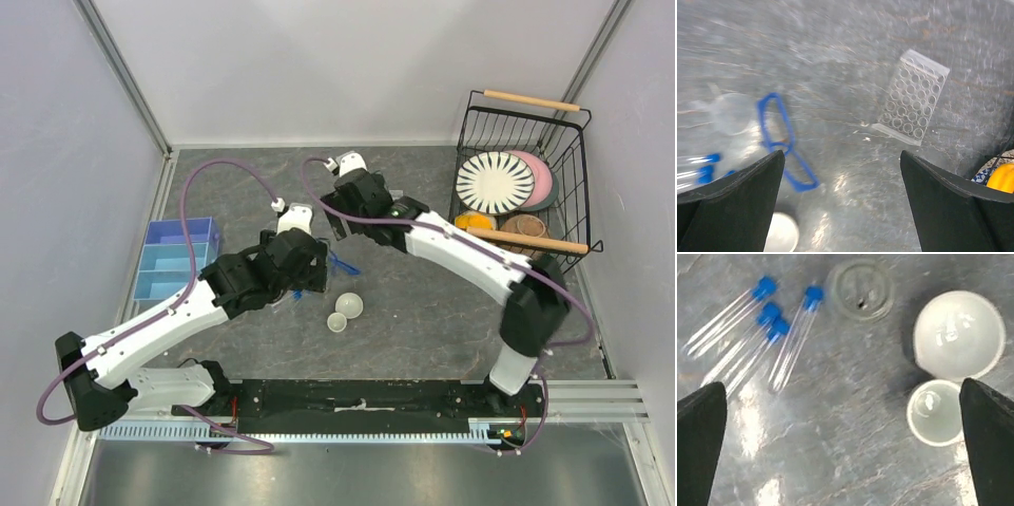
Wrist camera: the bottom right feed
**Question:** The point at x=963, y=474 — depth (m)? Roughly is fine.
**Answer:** roughly 0.36 m

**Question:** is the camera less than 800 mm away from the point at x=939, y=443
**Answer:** yes

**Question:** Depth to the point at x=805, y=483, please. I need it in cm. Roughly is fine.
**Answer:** roughly 35 cm

